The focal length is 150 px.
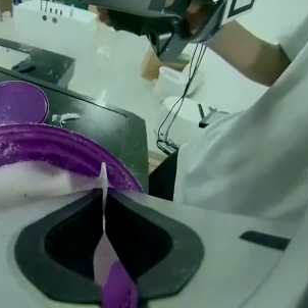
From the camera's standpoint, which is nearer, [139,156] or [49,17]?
[139,156]

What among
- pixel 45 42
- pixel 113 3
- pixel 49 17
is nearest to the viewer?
pixel 113 3

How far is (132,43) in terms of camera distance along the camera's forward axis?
10.266ft

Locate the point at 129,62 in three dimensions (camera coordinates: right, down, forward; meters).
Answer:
(-0.374, -1.745, 2.630)

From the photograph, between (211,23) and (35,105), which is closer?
(211,23)

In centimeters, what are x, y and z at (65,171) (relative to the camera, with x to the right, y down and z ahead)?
(-8.0, 2.0, 13.0)

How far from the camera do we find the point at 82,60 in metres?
2.01

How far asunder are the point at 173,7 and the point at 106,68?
8.382 feet

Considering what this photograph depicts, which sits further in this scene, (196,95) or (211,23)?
(196,95)

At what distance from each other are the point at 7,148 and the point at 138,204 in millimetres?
111

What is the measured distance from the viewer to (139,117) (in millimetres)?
386

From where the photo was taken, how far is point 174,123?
1791 millimetres

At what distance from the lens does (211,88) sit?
90.03 inches

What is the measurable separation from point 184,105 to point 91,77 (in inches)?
54.84

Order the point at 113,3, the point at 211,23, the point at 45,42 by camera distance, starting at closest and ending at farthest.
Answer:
the point at 113,3 < the point at 211,23 < the point at 45,42

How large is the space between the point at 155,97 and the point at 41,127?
249.3 centimetres

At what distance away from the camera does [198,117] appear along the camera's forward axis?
1857mm

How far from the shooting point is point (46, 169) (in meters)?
0.12

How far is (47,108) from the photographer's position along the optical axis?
0.822 ft

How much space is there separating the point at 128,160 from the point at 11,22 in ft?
12.74

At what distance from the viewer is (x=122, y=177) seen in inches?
4.78

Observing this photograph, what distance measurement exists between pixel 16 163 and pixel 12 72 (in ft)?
1.06

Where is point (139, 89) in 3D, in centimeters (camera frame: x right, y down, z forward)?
(-18.1, -102.8, 235.3)
